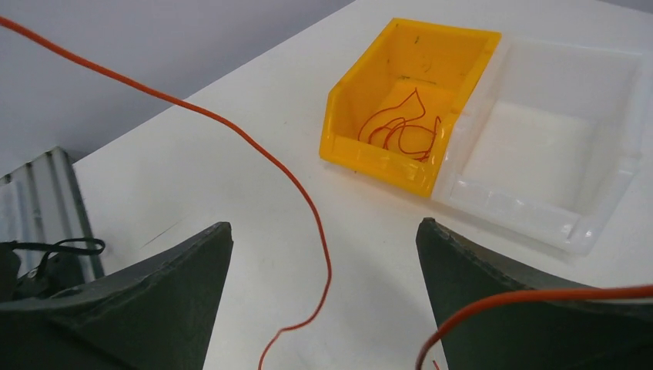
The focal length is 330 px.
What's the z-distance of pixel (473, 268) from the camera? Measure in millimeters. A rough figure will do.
91 mm
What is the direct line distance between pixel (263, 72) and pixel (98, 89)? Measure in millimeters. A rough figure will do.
246 mm
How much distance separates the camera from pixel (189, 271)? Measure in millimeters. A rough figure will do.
102 mm
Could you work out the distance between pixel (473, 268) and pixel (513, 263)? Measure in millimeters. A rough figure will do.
11 mm
